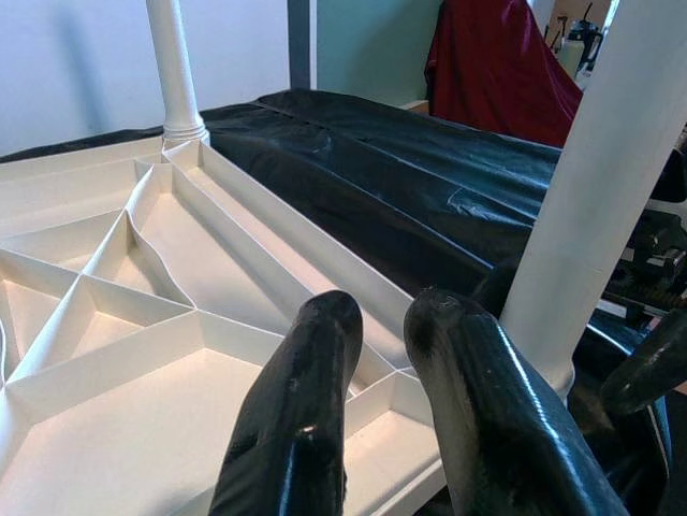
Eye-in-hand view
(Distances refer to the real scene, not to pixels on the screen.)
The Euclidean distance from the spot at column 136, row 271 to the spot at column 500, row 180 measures 370 millimeters.
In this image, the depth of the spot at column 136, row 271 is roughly 293 millimeters.
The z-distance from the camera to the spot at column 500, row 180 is 474 millimeters.
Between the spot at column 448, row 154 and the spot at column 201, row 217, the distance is 309 millimeters.
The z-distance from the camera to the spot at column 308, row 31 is 903 millimeters.
